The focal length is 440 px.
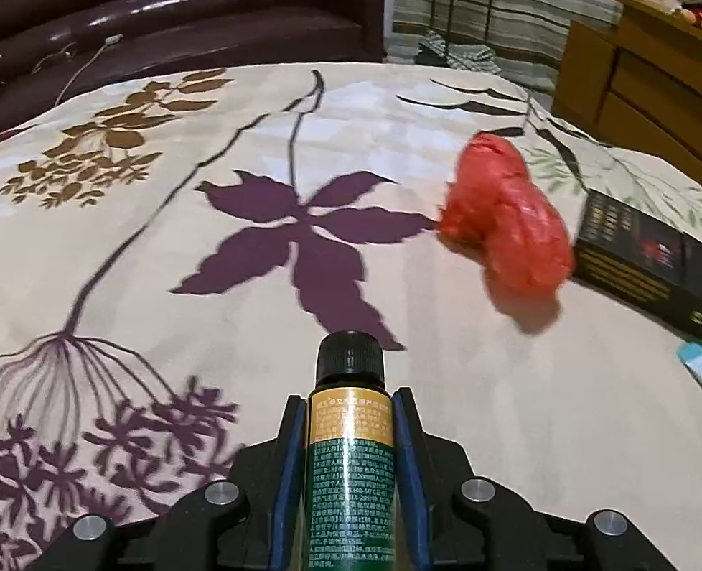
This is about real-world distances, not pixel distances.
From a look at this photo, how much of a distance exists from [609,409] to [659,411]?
28mm

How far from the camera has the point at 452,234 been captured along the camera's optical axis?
20.9 centimetres

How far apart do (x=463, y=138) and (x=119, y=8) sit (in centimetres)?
194.6

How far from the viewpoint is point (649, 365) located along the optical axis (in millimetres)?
163

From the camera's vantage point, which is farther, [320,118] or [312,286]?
[320,118]

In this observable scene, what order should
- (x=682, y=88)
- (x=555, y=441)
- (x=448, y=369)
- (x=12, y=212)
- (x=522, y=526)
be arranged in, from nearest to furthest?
1. (x=522, y=526)
2. (x=555, y=441)
3. (x=448, y=369)
4. (x=12, y=212)
5. (x=682, y=88)

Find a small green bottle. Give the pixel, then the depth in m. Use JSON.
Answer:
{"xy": [350, 498], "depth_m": 0.092}

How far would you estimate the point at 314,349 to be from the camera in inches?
6.54

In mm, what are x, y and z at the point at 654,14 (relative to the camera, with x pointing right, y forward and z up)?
(992, 976, 896)

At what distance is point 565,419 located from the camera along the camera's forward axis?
5.76 inches

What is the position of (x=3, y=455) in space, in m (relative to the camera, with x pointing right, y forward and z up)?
(-0.133, 0.120, -0.064)

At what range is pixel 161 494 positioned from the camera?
0.121 m

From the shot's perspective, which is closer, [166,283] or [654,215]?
[166,283]

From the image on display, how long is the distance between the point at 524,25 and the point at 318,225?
221.1 centimetres

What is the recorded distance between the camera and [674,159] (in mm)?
1155

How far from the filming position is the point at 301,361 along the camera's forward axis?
0.162 m

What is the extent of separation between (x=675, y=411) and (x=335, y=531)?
0.155m

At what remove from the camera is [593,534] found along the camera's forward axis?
0.061 metres
